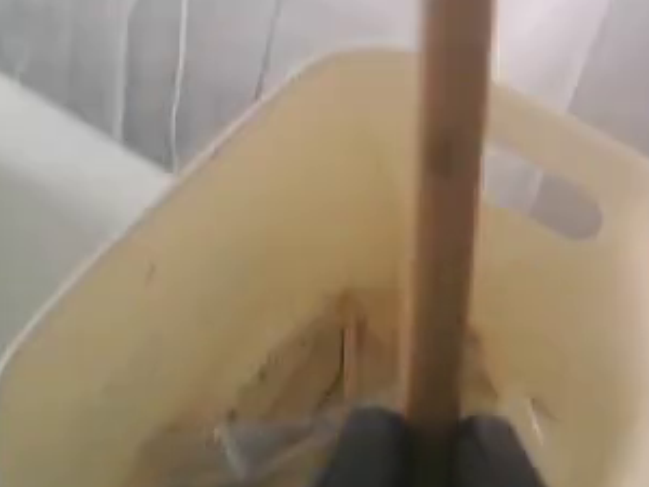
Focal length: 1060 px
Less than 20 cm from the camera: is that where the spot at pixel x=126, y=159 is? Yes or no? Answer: No
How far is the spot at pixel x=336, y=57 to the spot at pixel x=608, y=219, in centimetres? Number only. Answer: 12.7
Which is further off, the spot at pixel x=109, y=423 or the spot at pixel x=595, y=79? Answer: spot at pixel x=595, y=79
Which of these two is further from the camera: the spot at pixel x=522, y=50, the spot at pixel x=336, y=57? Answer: spot at pixel x=522, y=50
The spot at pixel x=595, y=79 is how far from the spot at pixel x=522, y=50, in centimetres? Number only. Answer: 3.6
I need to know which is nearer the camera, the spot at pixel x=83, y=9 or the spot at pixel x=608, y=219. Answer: spot at pixel x=608, y=219
